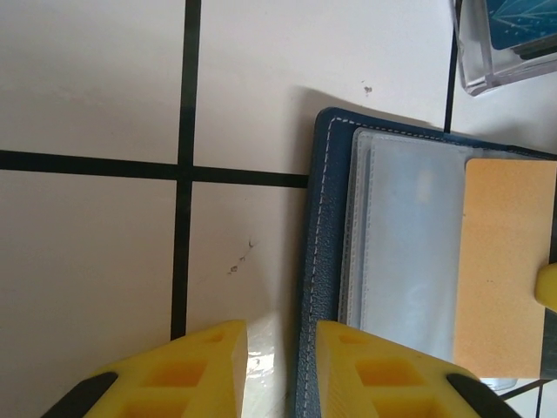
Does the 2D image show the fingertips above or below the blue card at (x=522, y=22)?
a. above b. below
b.
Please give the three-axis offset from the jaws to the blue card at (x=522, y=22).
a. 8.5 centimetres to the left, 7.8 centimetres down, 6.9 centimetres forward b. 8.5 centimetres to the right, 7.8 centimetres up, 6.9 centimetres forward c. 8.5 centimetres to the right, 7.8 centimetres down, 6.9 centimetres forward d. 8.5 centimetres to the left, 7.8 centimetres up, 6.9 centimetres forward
b.
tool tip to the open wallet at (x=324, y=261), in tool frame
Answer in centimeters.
1.2 centimetres to the right, 1.4 centimetres up, 1.6 centimetres forward.
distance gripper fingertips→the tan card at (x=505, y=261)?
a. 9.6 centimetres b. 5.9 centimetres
a.
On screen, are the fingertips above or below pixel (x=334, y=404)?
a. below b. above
b.
